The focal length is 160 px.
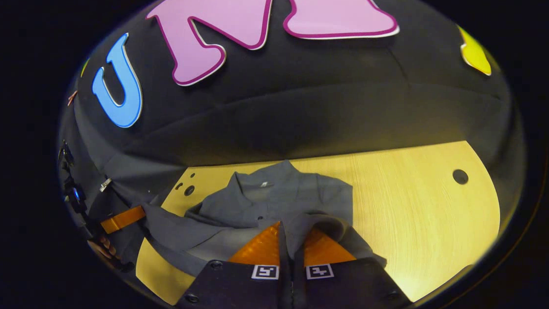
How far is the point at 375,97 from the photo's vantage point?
21.0 cm

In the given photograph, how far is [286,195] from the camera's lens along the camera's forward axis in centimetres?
36.3

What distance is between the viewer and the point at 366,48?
0.457ft

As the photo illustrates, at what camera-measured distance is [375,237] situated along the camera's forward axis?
8.03 inches

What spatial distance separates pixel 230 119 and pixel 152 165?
2.082 ft

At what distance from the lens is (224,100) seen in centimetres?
26.2

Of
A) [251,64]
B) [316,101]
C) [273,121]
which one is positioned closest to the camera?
[251,64]

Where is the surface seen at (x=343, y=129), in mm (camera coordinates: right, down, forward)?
(141, -58, 297)

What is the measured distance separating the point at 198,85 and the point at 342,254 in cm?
31.9

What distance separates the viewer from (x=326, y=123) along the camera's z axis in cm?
28.9

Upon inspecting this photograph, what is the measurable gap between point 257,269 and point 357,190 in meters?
0.309

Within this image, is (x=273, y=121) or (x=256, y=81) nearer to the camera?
(x=256, y=81)

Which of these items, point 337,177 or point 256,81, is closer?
point 256,81

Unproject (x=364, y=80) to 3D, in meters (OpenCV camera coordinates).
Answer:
(0.134, -0.129, 0.187)

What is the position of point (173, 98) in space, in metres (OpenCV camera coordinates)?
(-0.215, -0.131, 0.262)

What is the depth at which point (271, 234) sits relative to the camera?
11.7 centimetres

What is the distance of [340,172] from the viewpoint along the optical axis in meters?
0.359

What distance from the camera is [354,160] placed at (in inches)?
14.48

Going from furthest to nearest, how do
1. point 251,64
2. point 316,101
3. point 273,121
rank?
point 273,121
point 316,101
point 251,64

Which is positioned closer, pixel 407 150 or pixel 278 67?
pixel 278 67

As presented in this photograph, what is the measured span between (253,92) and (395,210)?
366 millimetres

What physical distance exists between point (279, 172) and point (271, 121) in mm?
175

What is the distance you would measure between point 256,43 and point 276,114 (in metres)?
0.153
